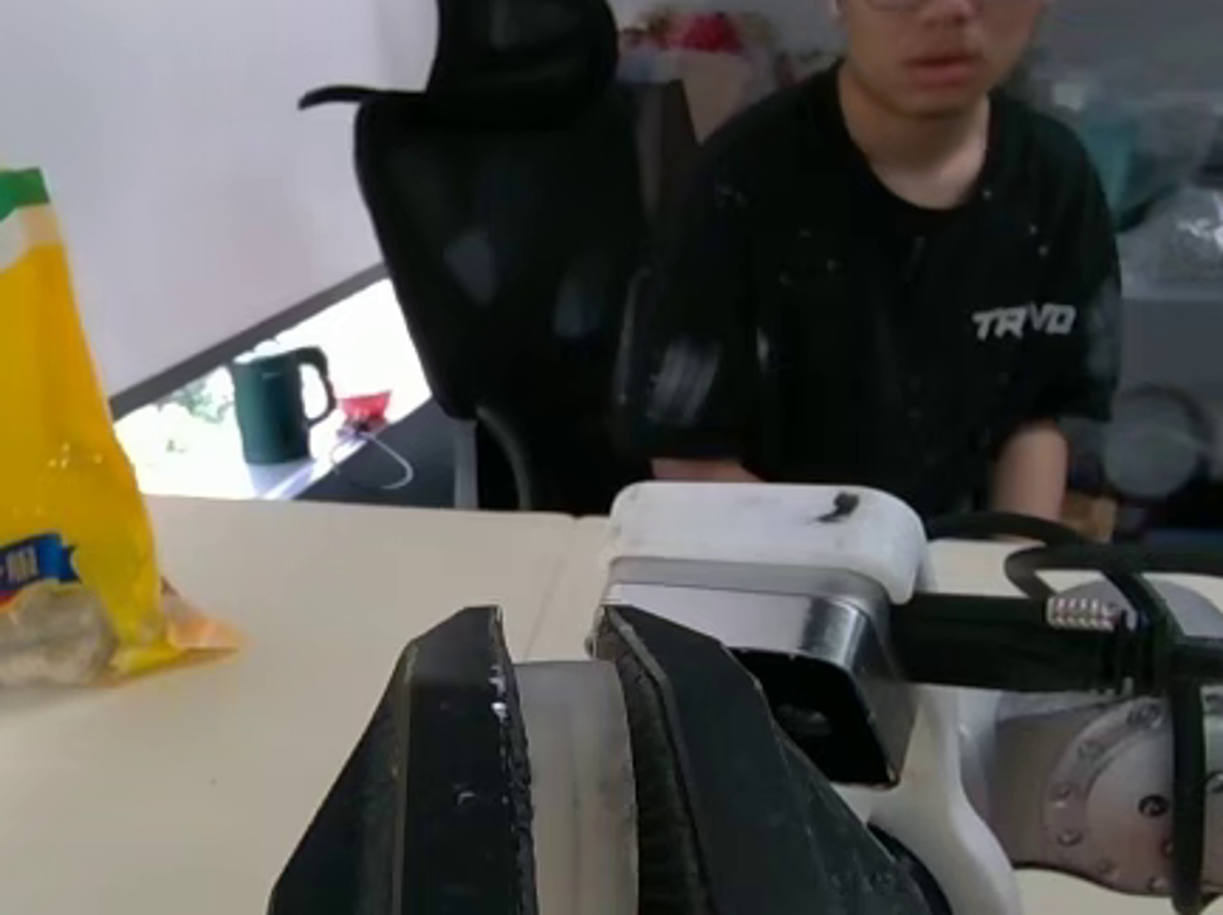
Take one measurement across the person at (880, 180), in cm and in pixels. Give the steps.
Physical span ≈ 37.7 cm
Endpoints: (698, 151), (1114, 218)
Span in the image = √((1114 − 698)² + (218 − 151)²) = 421 px
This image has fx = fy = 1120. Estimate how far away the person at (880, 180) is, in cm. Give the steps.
Depth = focal length × physical span ÷ span in the image = 1120 × 37.7 ÷ 421 = 100.3 cm
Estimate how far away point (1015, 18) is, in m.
0.804
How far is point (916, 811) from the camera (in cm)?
18.9
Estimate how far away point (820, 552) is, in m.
0.156
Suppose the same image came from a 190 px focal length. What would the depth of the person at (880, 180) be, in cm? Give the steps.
Depth = focal length × physical span ÷ span in the image = 190 × 37.7 ÷ 421 = 17.0 cm
